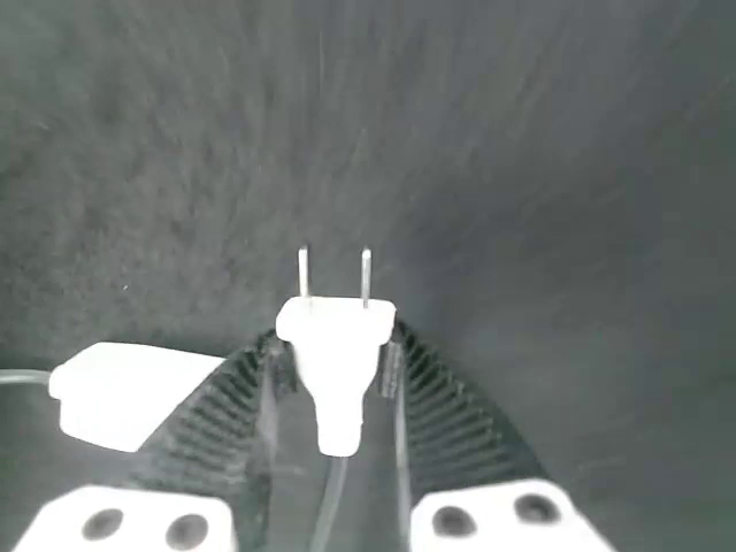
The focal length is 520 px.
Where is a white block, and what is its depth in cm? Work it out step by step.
Location: (120, 391)
Edge pixels: (123, 451), (140, 345)
Apparent span = sqrt((140 - 123)**2 + (451 - 345)**2) = 107 px
Physical span ~ 3.4 cm
Distance = focal length * physical span / apparent span = 520 * 3.4 / 107 = 16.5 cm
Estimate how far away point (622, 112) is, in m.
0.145
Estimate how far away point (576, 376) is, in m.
0.169
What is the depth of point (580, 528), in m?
0.075
